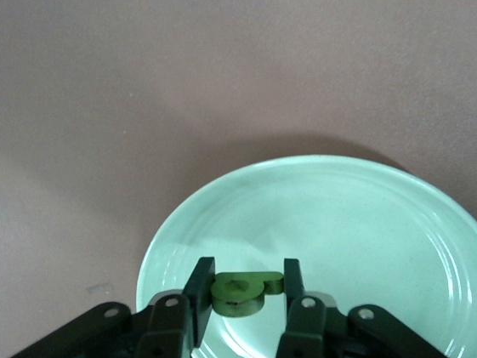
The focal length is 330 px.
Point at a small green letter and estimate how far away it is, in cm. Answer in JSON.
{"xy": [241, 291], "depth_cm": 14.4}
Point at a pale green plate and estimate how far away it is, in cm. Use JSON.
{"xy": [377, 237], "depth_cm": 17.6}
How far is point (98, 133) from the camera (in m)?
0.184
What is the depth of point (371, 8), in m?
0.151
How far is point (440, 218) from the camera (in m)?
0.157
